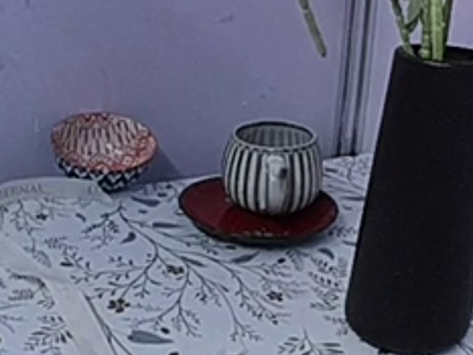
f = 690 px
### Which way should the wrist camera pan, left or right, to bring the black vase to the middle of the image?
Right

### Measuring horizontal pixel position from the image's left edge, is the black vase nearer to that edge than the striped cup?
No

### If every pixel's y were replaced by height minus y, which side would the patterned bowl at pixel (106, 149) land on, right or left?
Left

